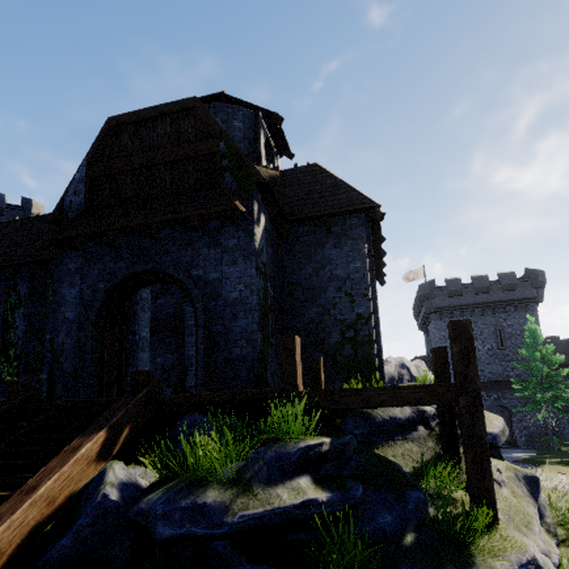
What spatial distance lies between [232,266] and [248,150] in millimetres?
7604

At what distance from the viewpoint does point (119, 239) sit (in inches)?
492

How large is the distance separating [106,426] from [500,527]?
6.38m

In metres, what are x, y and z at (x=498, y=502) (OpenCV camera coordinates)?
(5.14, 5.25, 9.62)

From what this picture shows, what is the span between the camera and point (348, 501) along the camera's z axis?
17.9ft

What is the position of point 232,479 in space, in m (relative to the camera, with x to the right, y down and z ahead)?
(-0.68, 2.55, 5.20)

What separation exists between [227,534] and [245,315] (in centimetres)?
656

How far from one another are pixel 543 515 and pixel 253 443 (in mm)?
9735

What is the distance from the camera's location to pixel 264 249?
12.2 m

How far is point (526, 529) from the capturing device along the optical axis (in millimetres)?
9147

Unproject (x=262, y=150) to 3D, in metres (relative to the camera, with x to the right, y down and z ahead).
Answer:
(-0.90, -5.31, 17.63)

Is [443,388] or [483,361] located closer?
[443,388]

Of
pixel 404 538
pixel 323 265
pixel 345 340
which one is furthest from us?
pixel 323 265

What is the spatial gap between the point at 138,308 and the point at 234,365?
20.5ft

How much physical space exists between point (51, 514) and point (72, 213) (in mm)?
10056

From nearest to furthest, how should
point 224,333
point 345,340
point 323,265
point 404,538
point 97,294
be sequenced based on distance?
point 404,538
point 224,333
point 97,294
point 345,340
point 323,265

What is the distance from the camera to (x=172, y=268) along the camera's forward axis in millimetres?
11512

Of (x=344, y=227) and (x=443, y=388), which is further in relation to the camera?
(x=344, y=227)

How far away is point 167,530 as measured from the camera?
4.61 m

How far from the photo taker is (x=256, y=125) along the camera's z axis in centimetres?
1775

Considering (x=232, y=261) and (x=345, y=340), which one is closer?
(x=232, y=261)

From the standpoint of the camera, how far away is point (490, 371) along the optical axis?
135 ft

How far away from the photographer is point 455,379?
6989 mm
